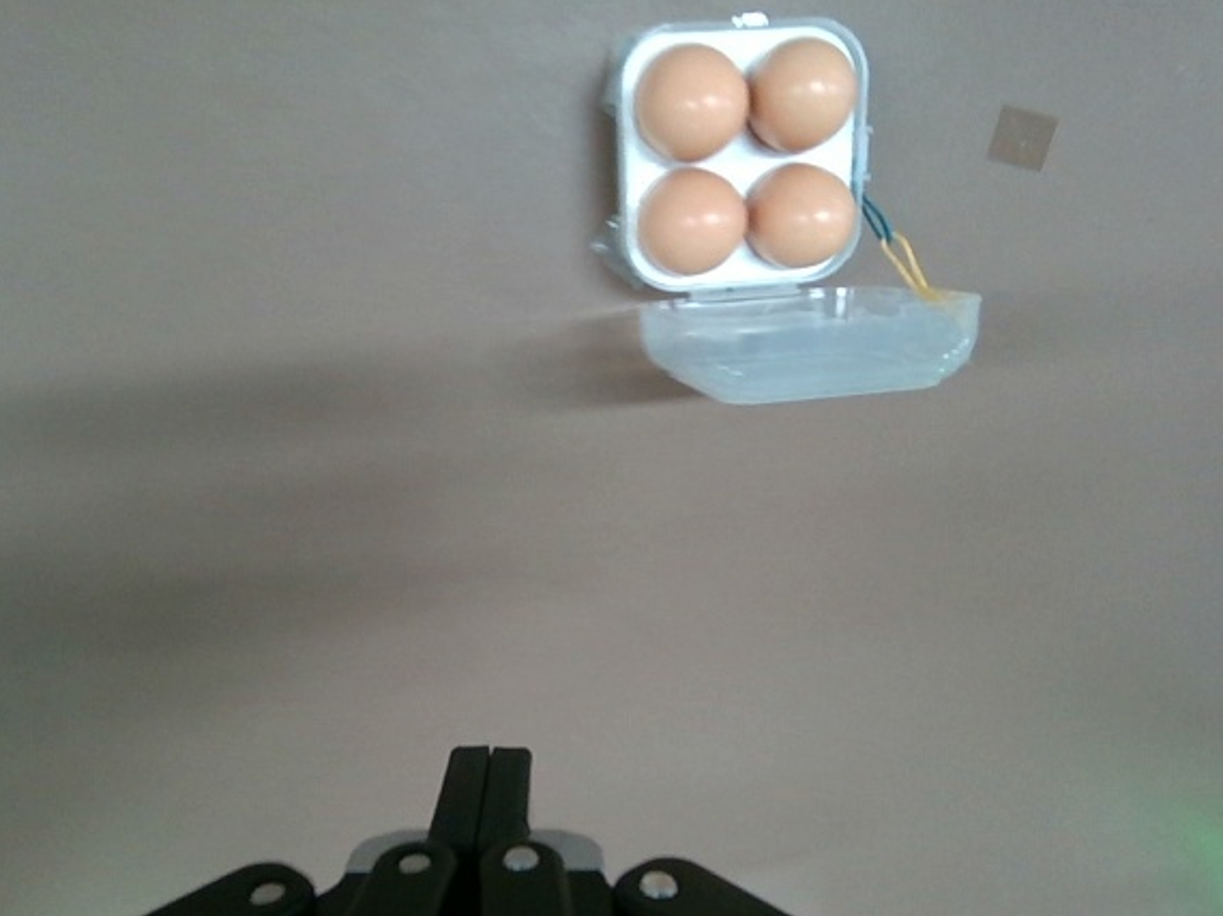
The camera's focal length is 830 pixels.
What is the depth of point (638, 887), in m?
0.109
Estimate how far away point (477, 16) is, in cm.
32.8
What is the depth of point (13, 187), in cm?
32.5
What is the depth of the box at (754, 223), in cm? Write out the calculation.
Real span ≈ 10.7 cm
Edge pixels: (630, 282), (867, 171)
Span in pixels = √((867 - 630)² + (282 - 171)²) = 262 px
Depth = focal length × real span / span in pixels = 830 × 10.7 / 262 = 33.9 cm
